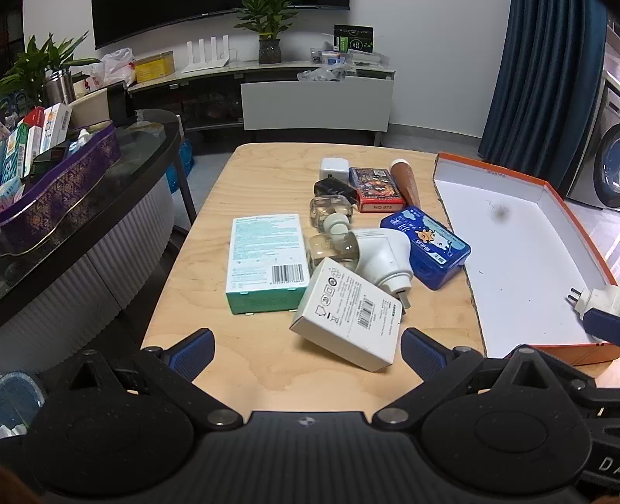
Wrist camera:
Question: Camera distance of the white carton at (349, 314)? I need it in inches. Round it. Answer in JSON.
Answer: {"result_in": 8}

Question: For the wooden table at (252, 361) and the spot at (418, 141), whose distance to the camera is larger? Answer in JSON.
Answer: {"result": "spot at (418, 141)"}

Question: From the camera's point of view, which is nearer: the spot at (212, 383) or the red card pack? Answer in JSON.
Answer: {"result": "spot at (212, 383)"}

